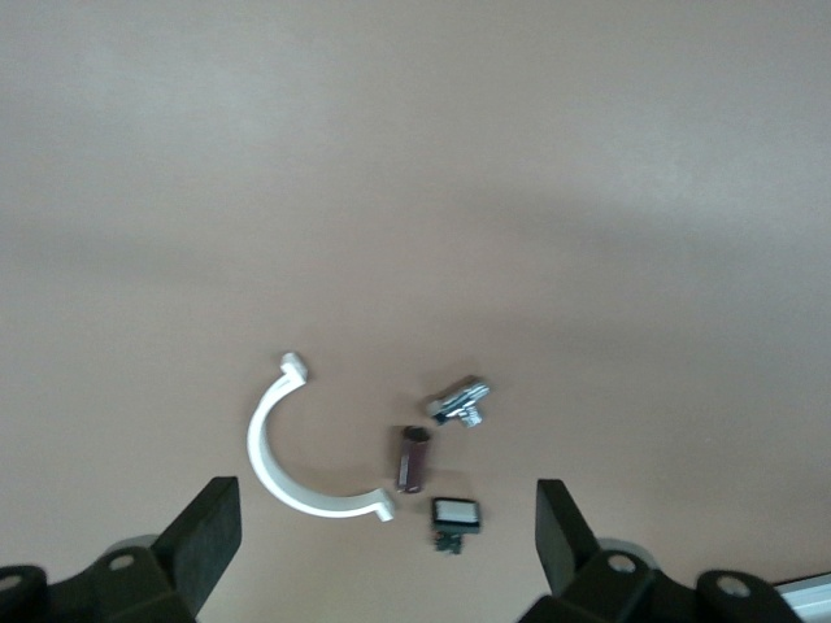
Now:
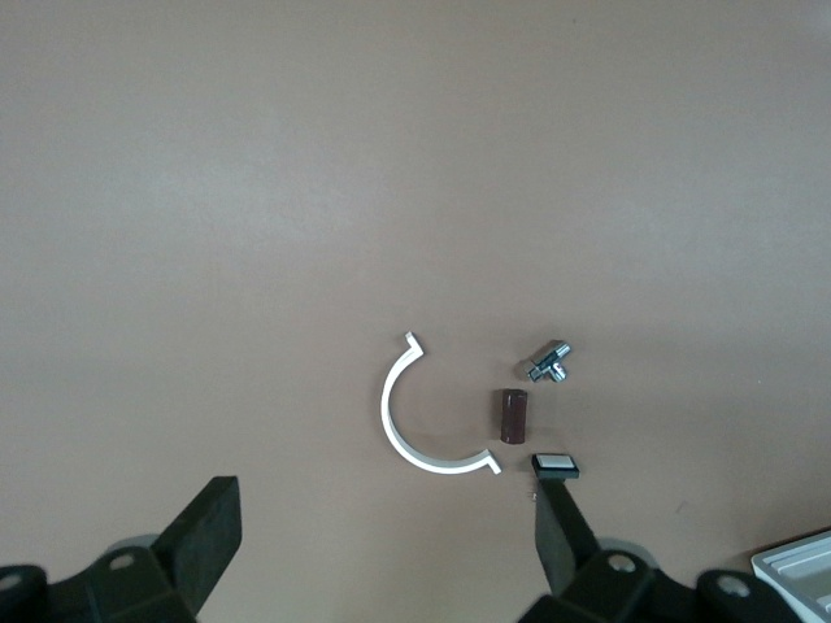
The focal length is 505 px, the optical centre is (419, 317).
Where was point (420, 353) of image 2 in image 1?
[304, 378]
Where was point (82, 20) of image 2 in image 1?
out of view
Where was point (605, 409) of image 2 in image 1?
[523, 455]
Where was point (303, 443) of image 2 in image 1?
[159, 466]
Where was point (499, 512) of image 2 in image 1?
[389, 551]
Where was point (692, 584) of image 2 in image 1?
on the gripper
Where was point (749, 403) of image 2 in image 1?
[690, 460]
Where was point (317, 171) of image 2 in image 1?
[169, 132]
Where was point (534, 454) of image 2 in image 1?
[435, 499]
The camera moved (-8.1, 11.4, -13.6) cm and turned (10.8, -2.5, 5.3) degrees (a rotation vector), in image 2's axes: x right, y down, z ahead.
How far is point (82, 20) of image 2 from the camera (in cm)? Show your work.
Match in image 1: out of view, so can't triangulate
Estimated depth ≈ 55.6 cm
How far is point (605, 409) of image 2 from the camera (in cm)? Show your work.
Match in image 1: (523, 455)
Lens distortion: small
With the camera's turn undone = (523, 455) rotated by (-10.8, 2.5, -5.3) degrees = (573, 554)
Disparity in y = 554 - 409 = 145 px
Pixels from centre = 554 - 317 = 237 px
Depth = (focal length · move down - pixels from centre · move ahead) / disparity = (505 · 11.4 - 237 · (-13.6)) / 145 = (5757 - (-3223.2)) / 145 = 8980.2 / 145 = 61.9 cm
